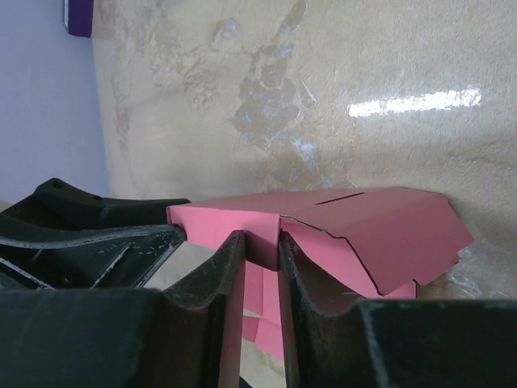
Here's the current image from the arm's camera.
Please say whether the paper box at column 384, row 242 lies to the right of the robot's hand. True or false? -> true
